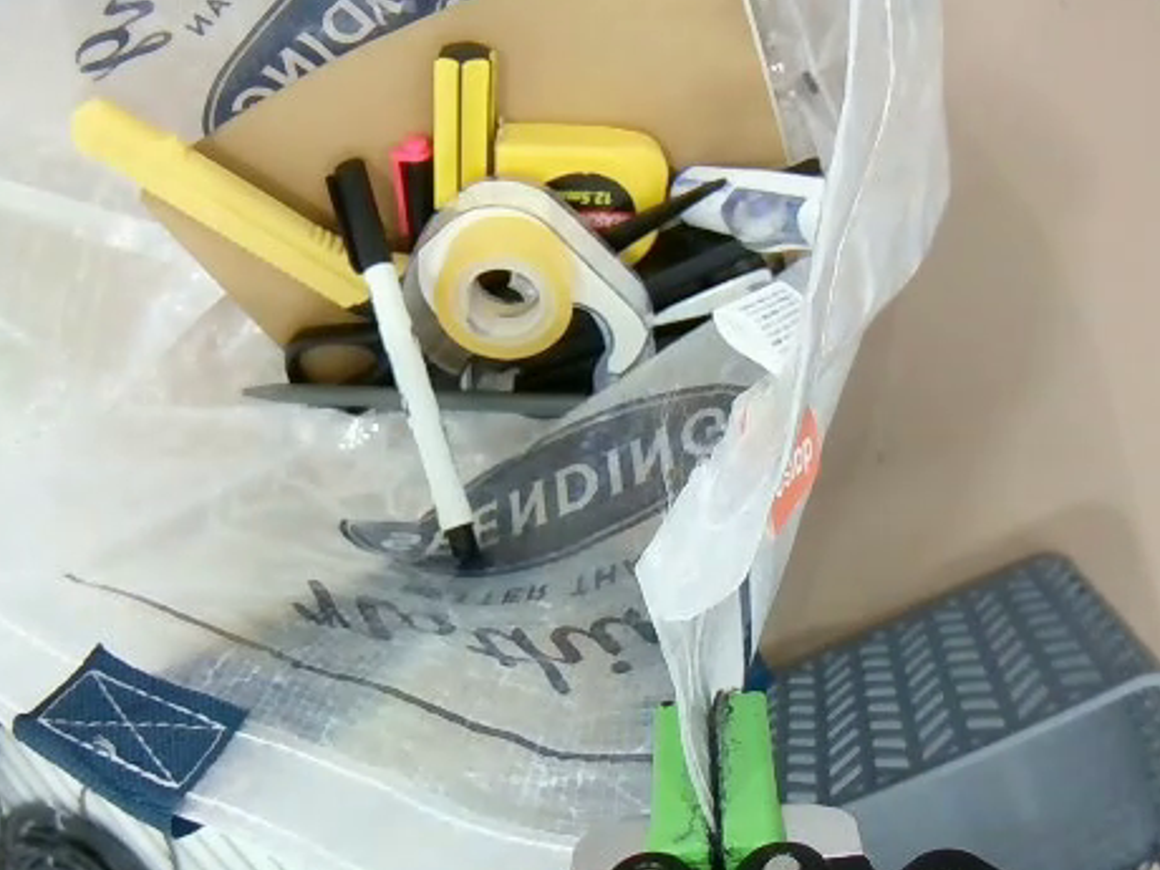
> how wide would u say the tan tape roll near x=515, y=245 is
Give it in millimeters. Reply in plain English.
A gripper closing on the tan tape roll near x=515, y=245 needs an opening of about 45 mm.
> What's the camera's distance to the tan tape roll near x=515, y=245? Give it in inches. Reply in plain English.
The tan tape roll near x=515, y=245 appears at a camera distance of 11.3 in.
